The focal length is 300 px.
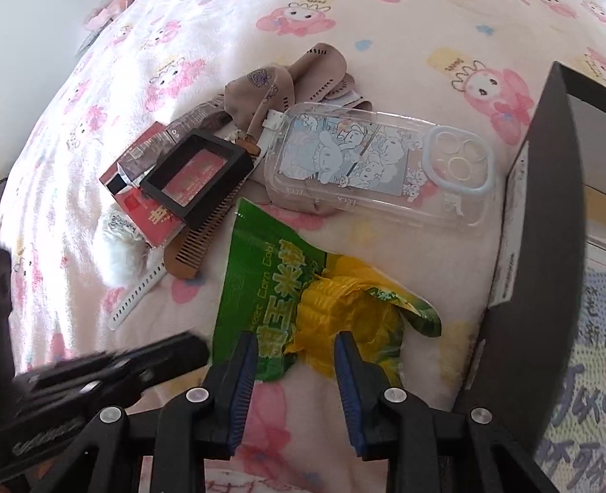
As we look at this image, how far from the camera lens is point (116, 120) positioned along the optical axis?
0.286 m

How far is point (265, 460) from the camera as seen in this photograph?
5.96 inches

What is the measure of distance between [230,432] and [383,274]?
0.426 feet

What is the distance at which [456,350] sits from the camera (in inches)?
5.87

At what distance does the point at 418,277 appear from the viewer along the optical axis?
0.166m

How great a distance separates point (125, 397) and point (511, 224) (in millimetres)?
217

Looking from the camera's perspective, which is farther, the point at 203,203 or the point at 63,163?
the point at 63,163

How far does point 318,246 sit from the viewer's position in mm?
189

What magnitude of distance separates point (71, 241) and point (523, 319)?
37.2 cm

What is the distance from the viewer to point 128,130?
269mm

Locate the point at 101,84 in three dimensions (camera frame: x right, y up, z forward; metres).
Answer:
(-0.327, 0.273, 0.347)

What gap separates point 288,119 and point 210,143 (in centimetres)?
6.8

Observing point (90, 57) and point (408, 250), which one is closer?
point (408, 250)

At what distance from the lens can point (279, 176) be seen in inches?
7.58

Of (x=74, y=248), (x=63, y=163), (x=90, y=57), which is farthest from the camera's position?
(x=90, y=57)

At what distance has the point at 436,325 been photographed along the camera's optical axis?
14.9 centimetres

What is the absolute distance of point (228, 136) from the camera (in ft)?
0.796

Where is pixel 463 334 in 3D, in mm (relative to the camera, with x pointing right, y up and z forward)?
(96, -51, 151)

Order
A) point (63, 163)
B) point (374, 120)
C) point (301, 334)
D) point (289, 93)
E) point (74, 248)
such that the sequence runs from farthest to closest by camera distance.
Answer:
point (63, 163) → point (74, 248) → point (289, 93) → point (374, 120) → point (301, 334)

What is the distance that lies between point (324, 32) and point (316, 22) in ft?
0.085

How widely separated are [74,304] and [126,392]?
0.199 metres

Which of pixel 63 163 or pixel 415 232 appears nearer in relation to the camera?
pixel 415 232

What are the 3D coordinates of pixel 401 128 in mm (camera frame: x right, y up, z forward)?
(67, 80, 182)
